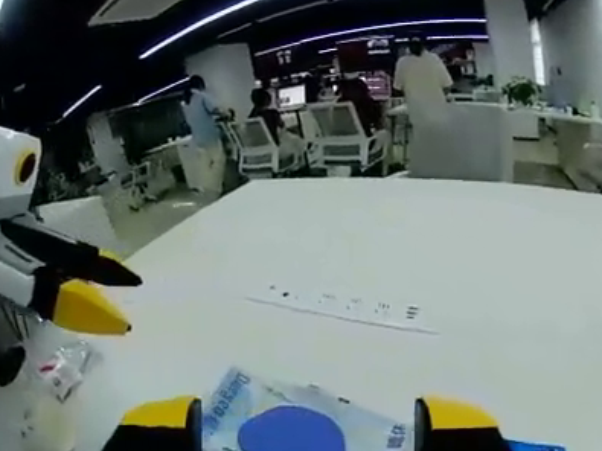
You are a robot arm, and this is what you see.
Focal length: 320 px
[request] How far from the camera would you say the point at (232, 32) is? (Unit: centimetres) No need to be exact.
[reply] about 517cm
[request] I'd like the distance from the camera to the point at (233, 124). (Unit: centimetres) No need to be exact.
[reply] about 311cm
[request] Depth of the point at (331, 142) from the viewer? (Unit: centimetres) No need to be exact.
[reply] about 272cm
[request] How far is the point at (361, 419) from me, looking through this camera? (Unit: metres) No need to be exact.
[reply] about 0.25m
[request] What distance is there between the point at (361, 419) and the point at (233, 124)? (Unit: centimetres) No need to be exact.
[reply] about 319cm
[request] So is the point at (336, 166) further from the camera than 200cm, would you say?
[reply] yep
